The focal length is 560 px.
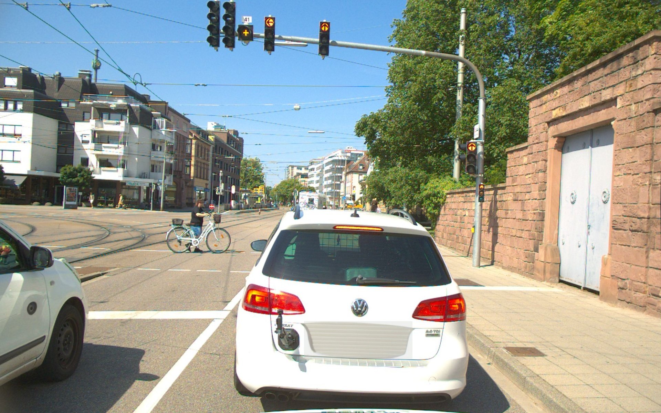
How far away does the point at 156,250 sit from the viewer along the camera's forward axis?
16.9m

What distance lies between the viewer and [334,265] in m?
3.57

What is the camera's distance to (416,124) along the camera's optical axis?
85.6 ft

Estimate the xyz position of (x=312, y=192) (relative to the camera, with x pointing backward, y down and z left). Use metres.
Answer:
(-63.75, -1.20, 2.71)

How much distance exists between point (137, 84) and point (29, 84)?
57.6m

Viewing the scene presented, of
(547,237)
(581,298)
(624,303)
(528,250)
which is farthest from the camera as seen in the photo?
(528,250)

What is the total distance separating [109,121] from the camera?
67.8 meters

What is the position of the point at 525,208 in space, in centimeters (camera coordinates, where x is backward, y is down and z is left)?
(-1282, 12, -438)

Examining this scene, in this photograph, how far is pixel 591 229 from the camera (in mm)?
10336

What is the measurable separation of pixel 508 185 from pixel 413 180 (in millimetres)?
26292

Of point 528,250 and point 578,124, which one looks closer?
point 578,124

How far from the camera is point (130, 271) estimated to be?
11.8 m

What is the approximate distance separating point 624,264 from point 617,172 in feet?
4.64

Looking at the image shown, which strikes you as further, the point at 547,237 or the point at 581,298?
the point at 547,237

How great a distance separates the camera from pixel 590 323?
23.2 feet

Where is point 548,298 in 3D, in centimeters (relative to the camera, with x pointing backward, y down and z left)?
(-904, 149, -345)

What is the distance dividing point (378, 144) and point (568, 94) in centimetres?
1718

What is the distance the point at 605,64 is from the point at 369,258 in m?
7.42

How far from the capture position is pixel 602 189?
9951mm

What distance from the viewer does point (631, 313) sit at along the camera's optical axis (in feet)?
25.6

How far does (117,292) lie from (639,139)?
333 inches

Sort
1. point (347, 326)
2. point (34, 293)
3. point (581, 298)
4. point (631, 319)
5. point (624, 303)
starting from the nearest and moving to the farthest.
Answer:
point (347, 326)
point (34, 293)
point (631, 319)
point (624, 303)
point (581, 298)
